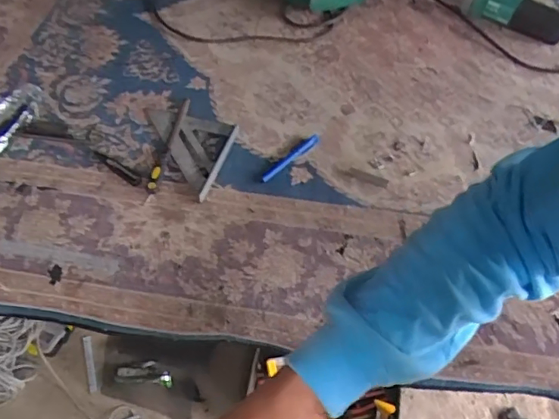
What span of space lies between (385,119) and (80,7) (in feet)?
2.512

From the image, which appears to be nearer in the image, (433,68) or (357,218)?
(357,218)

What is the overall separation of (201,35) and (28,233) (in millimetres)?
591

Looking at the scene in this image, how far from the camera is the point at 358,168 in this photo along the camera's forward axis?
876mm

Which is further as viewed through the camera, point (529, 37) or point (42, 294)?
point (529, 37)

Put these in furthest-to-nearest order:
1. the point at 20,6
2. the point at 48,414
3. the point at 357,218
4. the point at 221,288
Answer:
1. the point at 48,414
2. the point at 20,6
3. the point at 357,218
4. the point at 221,288

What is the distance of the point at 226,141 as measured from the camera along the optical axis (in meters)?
0.899

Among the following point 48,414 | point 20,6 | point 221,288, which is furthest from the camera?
point 48,414

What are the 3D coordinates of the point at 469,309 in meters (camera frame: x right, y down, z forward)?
(0.147, 0.078, 0.419)

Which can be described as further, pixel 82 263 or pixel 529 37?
pixel 529 37

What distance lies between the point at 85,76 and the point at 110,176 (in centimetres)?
29.9

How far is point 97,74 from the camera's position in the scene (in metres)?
1.024

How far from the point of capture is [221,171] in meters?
0.843

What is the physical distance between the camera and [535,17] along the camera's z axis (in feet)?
3.657

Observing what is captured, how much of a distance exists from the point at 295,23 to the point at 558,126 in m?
0.550

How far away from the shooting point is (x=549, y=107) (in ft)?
3.238

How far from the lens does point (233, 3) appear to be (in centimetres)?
115.0

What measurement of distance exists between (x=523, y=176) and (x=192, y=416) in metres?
1.144

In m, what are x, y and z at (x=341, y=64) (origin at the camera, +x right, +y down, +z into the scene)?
(0.120, -0.286, 1.059)

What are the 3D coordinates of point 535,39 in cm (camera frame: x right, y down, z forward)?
(52.5, -34.9, 114.4)

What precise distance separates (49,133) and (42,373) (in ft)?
2.693

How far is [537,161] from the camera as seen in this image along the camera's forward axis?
0.389m

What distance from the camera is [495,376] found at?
0.681 meters
